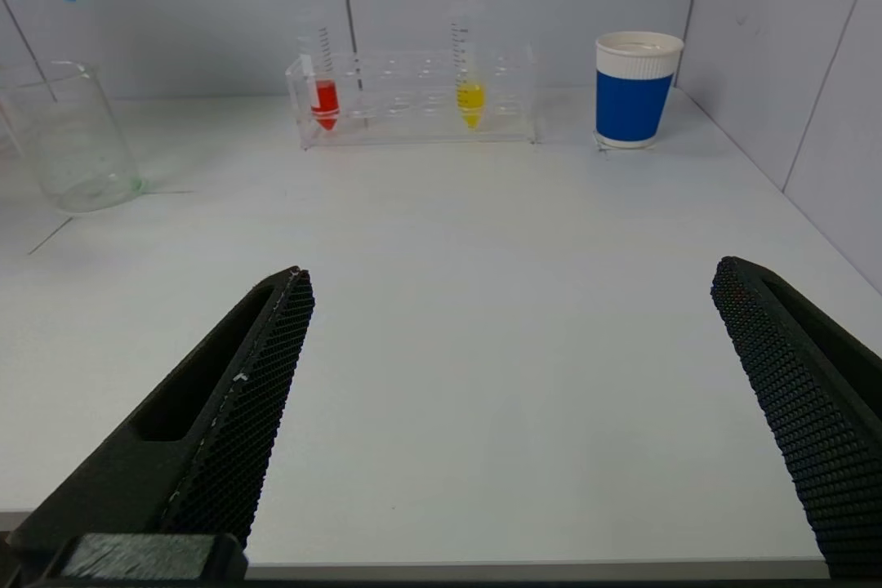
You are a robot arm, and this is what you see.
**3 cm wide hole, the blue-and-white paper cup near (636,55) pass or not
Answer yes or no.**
no

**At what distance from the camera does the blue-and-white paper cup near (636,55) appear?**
44.4 cm

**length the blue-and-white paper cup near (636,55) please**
10.8 cm

